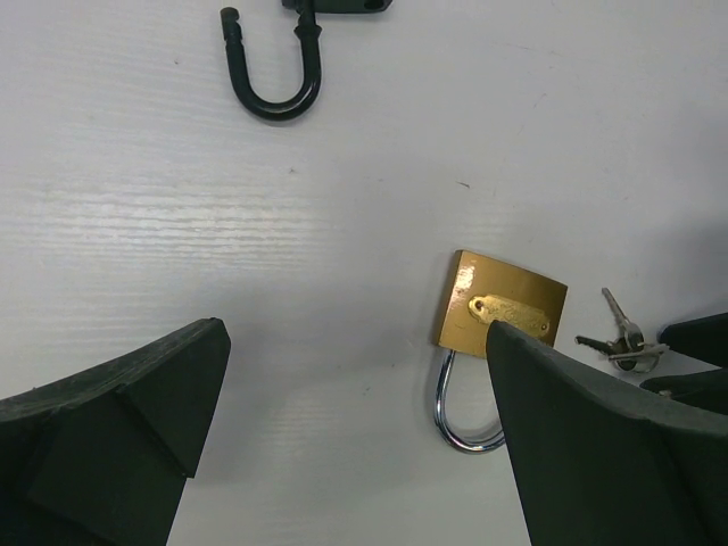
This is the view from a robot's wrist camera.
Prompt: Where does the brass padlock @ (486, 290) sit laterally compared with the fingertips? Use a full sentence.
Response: I need to move sideways to line up with the brass padlock @ (486, 290), and the move is 6.3 cm to the right.

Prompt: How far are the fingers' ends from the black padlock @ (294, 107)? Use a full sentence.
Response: The distance from the fingertips to the black padlock @ (294, 107) is 11.2 cm.

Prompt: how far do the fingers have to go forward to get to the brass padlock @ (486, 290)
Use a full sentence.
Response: The along-axis distance from the fingertips to the brass padlock @ (486, 290) works out to 5.5 cm.

